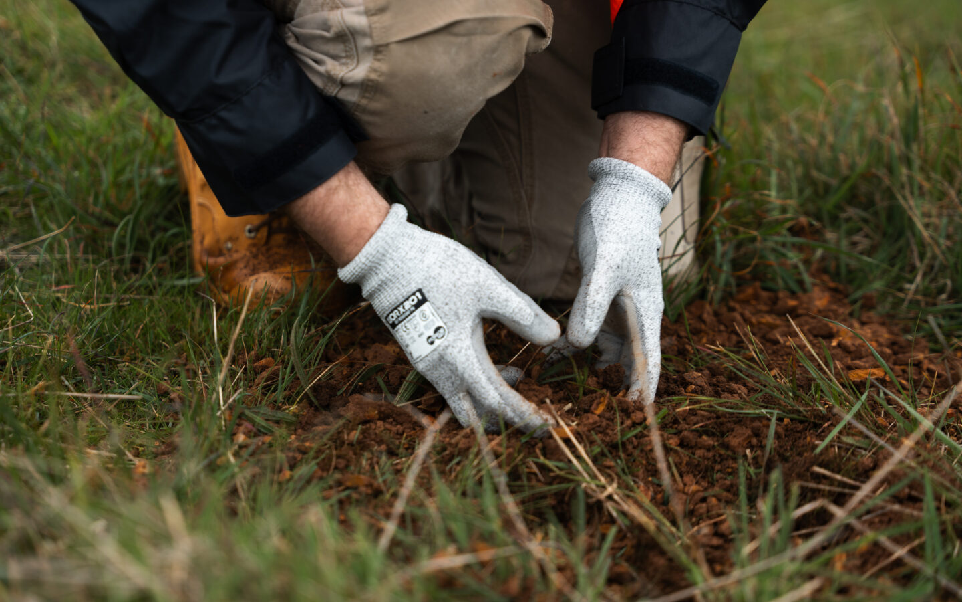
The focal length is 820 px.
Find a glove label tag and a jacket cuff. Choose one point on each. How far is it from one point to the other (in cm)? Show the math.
Glove label tag: at (417, 326), depth ≈ 64.1 cm
Jacket cuff: at (269, 142), depth ≈ 60.2 cm
Gap in the image plane ≈ 17.2 cm
Depth gap = 64.1 - 60.2 = 3.9 cm
Straight-line distance = √(gap in the image plane² + depth gap²) = √(17.2² + 3.9²) = 17.6 cm
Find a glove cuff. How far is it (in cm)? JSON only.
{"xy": [630, 179], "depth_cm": 68.5}
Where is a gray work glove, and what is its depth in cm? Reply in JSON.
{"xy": [620, 273], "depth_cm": 65.9}
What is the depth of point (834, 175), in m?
0.973
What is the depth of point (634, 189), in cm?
68.5
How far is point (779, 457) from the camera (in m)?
0.592
